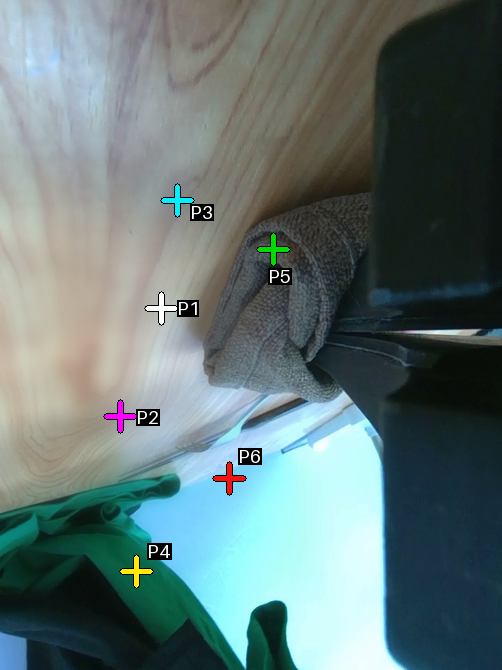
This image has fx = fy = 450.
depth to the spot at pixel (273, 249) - 102 mm
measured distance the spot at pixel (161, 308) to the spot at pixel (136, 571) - 318 mm
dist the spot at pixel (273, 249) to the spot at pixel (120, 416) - 131 mm
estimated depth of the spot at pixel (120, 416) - 202 mm
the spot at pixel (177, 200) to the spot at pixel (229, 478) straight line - 735 mm
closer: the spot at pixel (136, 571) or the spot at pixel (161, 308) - The spot at pixel (161, 308)
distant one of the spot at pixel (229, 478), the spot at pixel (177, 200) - The spot at pixel (229, 478)
